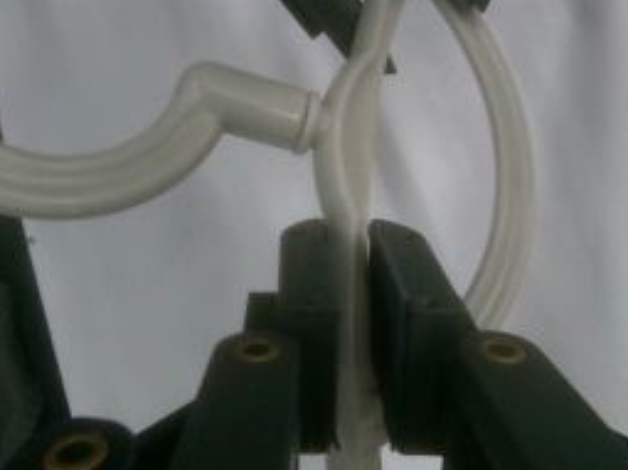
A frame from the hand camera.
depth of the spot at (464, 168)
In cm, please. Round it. 19 cm.
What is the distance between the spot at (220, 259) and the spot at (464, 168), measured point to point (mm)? 94 mm.
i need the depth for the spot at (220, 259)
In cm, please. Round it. 20 cm.
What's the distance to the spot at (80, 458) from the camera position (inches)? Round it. 2 in.
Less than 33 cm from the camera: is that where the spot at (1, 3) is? Yes.
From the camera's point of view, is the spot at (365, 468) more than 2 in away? Yes.
